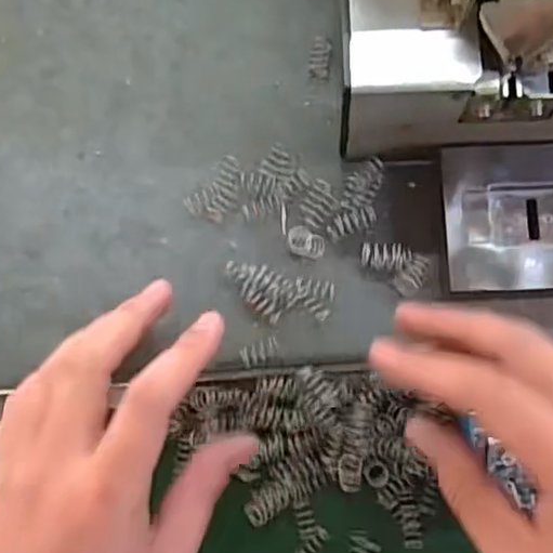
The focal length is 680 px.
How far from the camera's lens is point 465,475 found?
0.235 m

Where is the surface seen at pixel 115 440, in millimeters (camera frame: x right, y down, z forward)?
(-57, 58, 251)

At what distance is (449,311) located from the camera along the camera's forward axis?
25.6 cm

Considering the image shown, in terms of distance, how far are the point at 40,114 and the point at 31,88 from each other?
1.6cm

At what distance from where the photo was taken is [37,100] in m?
0.347

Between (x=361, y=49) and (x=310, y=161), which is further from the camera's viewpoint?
(x=310, y=161)

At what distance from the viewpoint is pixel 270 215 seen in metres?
0.325

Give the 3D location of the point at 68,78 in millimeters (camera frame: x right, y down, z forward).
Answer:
(-105, -100, 346)

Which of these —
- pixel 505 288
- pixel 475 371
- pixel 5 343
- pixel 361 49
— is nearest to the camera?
pixel 475 371

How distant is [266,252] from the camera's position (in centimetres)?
32.5

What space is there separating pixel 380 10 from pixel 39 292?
0.200m

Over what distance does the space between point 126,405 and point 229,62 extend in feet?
0.594

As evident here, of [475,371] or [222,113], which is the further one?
[222,113]

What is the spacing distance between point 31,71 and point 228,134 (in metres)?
0.108

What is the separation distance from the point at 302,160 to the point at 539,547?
19.2 cm

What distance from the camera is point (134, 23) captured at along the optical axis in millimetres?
348

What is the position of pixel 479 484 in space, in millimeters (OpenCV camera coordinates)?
(69, 70, 232)

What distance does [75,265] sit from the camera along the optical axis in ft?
1.087

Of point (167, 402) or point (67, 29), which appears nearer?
point (167, 402)

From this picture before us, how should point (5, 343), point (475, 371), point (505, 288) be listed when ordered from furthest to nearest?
point (5, 343)
point (505, 288)
point (475, 371)

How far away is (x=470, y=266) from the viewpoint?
29.2 centimetres

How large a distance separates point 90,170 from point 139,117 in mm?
35

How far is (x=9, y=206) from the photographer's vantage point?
336mm
